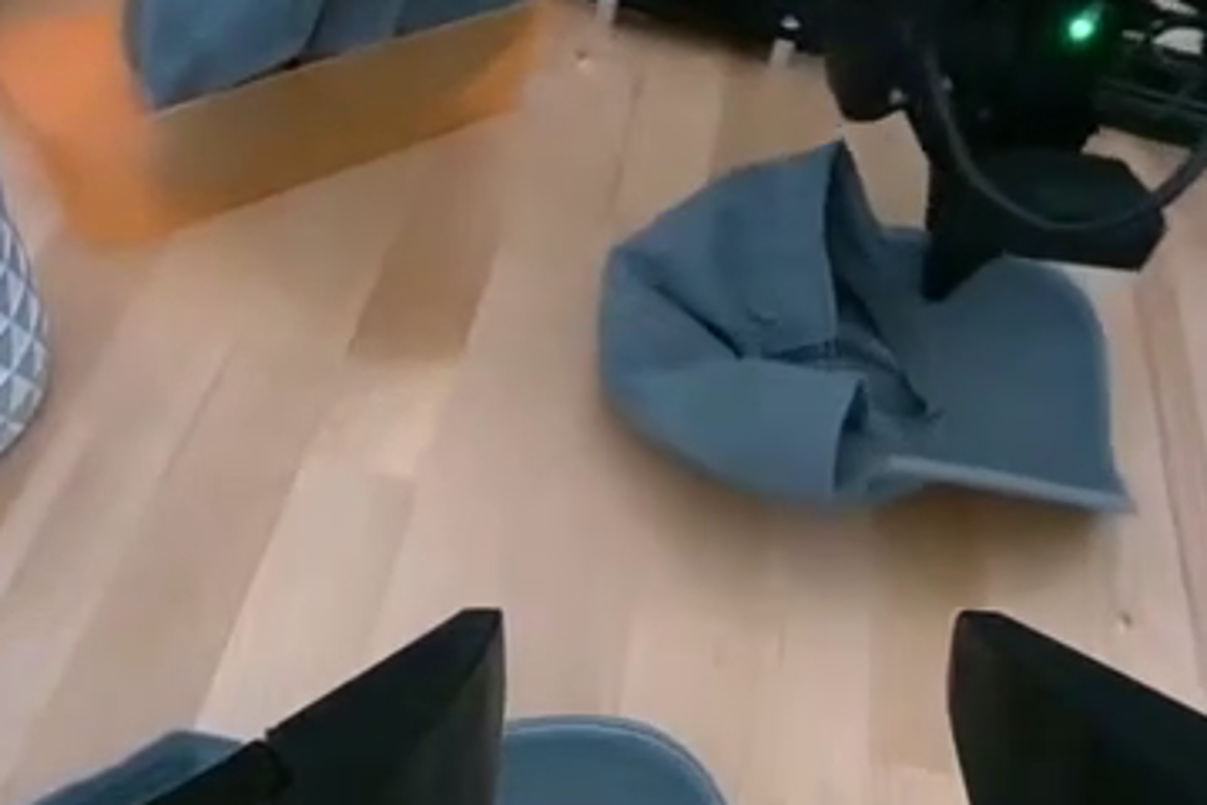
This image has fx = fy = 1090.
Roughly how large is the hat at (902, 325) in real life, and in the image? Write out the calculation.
True size ≈ 23.6 cm
Edge pixels: (601, 322), (1101, 328)
Size in pixels = sqrt((1101 - 601)^2 + (328 - 322)^2) = 500 px
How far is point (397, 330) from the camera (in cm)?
48.5
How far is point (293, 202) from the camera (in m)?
0.520
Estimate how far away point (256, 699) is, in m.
0.380
